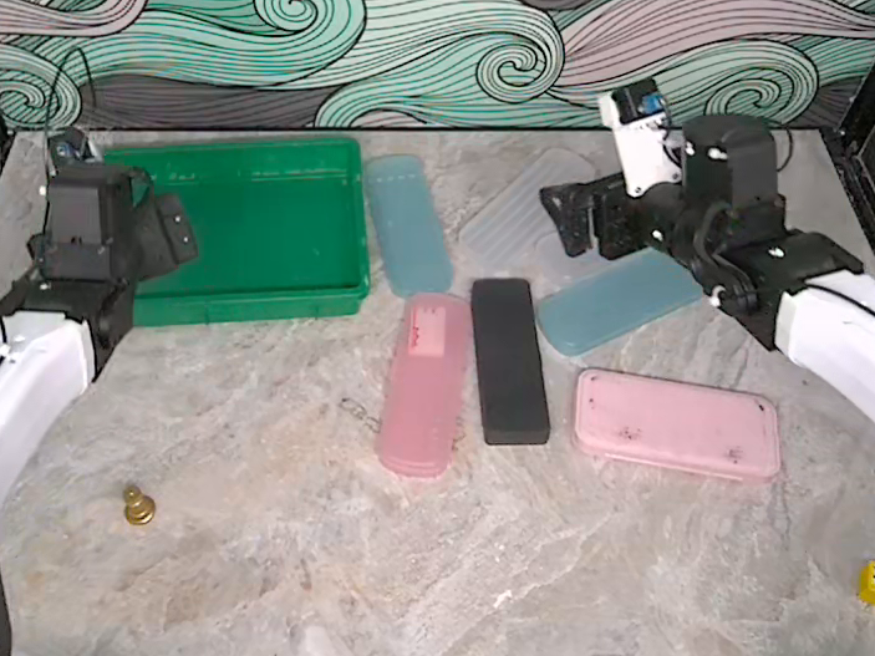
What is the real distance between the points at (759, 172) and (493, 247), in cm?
46.6
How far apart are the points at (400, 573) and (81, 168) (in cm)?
48.1
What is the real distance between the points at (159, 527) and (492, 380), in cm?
37.6
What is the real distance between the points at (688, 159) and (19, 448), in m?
0.499
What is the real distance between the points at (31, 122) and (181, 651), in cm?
75.3
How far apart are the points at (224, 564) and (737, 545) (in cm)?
49.7
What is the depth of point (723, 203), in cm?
66.4
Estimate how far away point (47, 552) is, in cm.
87.8
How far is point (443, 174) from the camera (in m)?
1.187
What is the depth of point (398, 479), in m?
0.918
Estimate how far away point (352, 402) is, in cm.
98.0
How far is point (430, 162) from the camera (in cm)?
120.8
